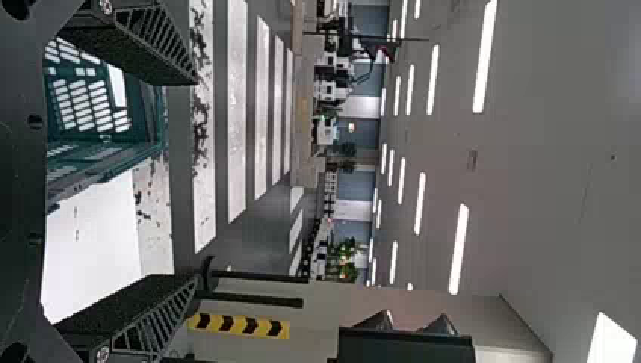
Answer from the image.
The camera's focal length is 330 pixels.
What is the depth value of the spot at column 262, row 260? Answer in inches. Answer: 187.4 inches
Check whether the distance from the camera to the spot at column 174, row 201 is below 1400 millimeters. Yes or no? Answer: no
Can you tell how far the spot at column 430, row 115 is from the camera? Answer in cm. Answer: 621.5 centimeters
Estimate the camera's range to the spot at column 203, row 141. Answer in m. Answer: 2.603 meters
